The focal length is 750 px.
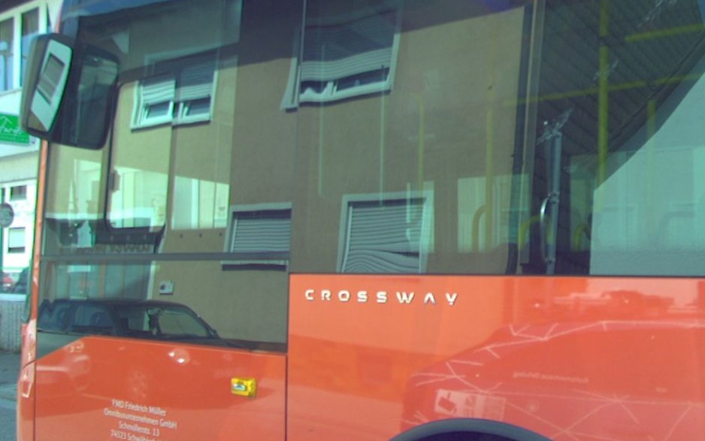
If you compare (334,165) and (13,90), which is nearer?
(334,165)

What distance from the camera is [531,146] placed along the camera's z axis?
2.03m

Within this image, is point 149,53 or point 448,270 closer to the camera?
point 448,270

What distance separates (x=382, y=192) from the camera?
268 cm

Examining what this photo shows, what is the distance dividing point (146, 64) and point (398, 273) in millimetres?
2070

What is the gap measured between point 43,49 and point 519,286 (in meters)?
2.29

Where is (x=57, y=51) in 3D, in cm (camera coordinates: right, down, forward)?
(-129, -72, 329)

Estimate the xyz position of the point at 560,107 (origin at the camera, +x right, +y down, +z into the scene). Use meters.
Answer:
(0.54, -0.28, 1.94)

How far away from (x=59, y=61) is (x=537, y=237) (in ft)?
7.52

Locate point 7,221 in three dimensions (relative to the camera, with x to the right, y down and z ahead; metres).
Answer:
(-8.19, 0.02, 17.79)

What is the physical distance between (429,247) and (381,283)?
21 cm

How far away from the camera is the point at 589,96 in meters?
1.93

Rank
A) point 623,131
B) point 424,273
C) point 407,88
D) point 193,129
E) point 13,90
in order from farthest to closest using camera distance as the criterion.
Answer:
point 13,90
point 193,129
point 407,88
point 424,273
point 623,131

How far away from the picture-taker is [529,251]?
6.59 feet

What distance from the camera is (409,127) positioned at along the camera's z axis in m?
3.06

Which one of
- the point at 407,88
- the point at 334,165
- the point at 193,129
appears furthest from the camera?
the point at 193,129

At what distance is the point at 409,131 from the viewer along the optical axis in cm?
313

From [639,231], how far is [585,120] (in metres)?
0.32

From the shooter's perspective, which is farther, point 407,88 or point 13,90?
point 13,90

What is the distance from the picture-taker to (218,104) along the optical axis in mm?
4133

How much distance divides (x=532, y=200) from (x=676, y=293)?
1.57ft

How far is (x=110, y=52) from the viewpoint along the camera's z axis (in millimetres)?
3572

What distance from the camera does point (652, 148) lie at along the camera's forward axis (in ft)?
6.00
